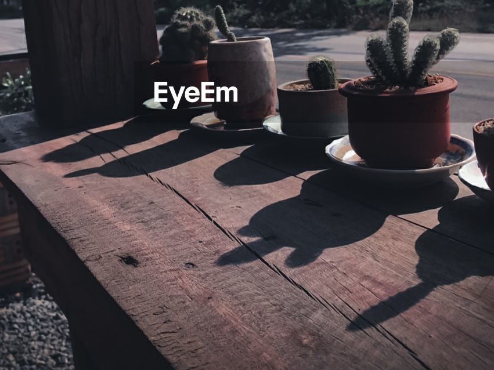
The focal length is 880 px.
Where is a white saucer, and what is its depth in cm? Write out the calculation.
Position in the image: (403, 177)
Endpoints: (335, 162), (474, 158)
Span in pixels = √((474 - 335)² + (162 - 158)²) = 139 px
Actual span ≈ 14.1 cm
Distance = focal length × actual span / span in pixels = 880 × 14.1 / 139 = 89.3 cm
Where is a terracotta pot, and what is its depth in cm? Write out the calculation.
Position in the image: (400, 125)
Endpoints: (349, 126), (447, 122)
Span in pixels = √((447 - 349)² + (126 - 122)²) = 98 px
Actual span ≈ 9.7 cm
Distance = focal length × actual span / span in pixels = 880 × 9.7 / 98 = 87.1 cm
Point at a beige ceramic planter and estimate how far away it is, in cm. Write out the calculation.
Position in the image: (244, 77)
Endpoints: (236, 41), (255, 120)
Span in pixels = √((255 - 236)² + (120 - 41)²) = 81 px
Actual span ≈ 10.8 cm
Distance = focal length × actual span / span in pixels = 880 × 10.8 / 81 = 117.3 cm
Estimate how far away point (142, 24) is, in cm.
141.7
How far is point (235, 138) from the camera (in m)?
1.157
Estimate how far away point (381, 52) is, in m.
0.856
